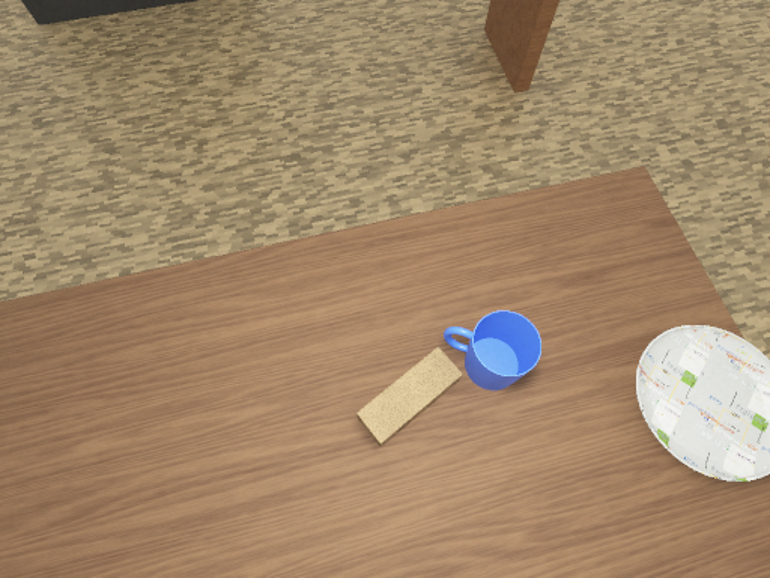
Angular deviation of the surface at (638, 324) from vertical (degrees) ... 90
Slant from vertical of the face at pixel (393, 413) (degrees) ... 90
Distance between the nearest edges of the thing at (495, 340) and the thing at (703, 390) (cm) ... 15.0
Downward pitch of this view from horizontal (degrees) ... 66
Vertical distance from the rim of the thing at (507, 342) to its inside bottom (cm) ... 9.1
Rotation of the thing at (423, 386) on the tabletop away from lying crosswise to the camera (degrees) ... 39
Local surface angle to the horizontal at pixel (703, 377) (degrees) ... 0
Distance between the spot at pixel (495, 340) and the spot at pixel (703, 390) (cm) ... 28.6
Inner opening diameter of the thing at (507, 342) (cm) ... 8.2
